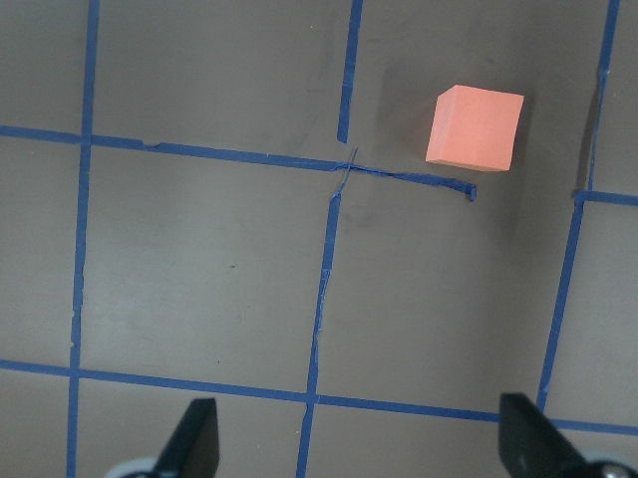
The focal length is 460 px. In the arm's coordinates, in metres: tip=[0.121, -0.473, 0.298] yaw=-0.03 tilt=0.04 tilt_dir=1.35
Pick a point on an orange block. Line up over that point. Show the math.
Orange block: pixel (473, 133)
Where the gripper would land: (333, 279)
Gap right in the image ≈ 0.117 m
Gap up in the image ≈ 0.129 m
Image right, in the arm's axes = (cos(yaw), sin(yaw)) = (cos(-0.03), sin(-0.03)) = (1.000, -0.030)
Image up, in the arm's axes = (-sin(yaw), cos(yaw)) = (0.030, 1.000)
Move = gap right × image right + gap up × image up = 0.117 × (1.000, -0.030) + 0.129 × (0.030, 1.000) = (0.121, 0.125) m
Goal = tip + move = (0.121, -0.473) + (0.121, 0.125) = (0.242, -0.348) m
Distance to move = √(0.121² + 0.125²) = 0.174 m
Lined up already (within 0.02 m)? 0.174 ≥ 0.02, so no
